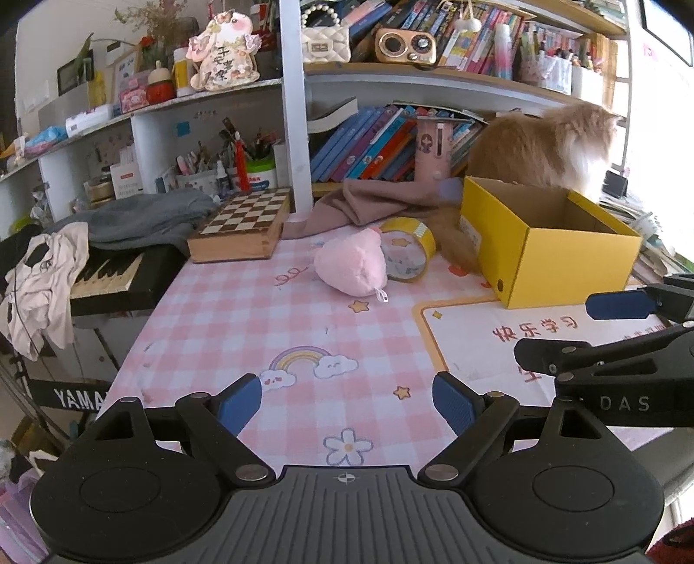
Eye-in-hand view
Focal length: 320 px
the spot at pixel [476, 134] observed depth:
0.700 m.
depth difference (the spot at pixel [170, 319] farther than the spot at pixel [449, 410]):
0.276 m.
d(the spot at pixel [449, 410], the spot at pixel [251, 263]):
0.453 m.
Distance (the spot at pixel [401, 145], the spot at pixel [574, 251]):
0.508 m.
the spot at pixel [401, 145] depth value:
0.711 m.
